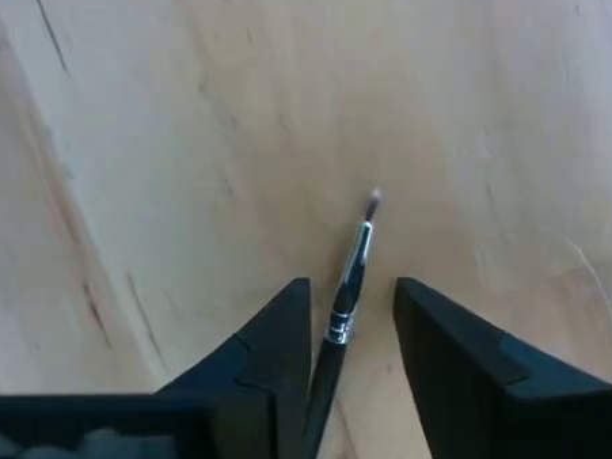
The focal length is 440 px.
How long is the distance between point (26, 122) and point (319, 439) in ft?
0.35

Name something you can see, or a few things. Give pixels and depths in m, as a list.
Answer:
- brush (350, 277): 0.105 m

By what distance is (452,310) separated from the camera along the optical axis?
8.4cm

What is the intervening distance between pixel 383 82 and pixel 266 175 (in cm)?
3.4

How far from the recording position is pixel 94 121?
4.22 inches

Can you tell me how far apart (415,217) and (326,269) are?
0.03 m

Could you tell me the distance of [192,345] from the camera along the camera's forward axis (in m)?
0.12

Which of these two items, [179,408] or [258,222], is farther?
[258,222]

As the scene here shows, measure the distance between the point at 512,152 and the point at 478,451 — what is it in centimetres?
6.4

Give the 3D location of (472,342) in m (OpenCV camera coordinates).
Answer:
(0.027, 0.018, 0.071)

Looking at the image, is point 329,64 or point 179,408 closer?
point 179,408

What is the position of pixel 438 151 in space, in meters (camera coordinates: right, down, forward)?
(0.030, -0.018, 0.099)

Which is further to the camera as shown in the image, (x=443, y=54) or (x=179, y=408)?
(x=443, y=54)

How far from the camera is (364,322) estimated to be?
0.11m

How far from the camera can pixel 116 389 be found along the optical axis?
12.0 cm

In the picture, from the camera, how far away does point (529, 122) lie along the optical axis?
0.10 metres

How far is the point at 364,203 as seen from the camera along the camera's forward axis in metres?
0.10

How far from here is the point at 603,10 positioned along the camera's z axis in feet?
0.30
